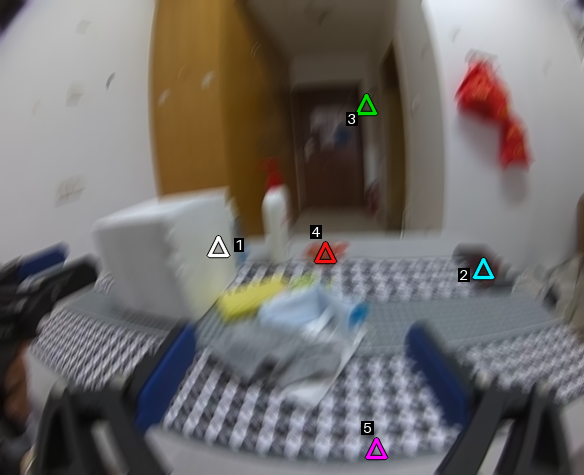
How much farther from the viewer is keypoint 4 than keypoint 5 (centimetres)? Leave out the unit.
33.8
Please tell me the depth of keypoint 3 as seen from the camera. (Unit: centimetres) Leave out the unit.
336.7
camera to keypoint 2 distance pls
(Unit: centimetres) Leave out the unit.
35.7
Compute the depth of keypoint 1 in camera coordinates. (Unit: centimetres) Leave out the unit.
39.3
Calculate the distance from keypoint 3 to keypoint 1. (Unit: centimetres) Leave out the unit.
382.6
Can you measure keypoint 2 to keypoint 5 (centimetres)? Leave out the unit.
37.4
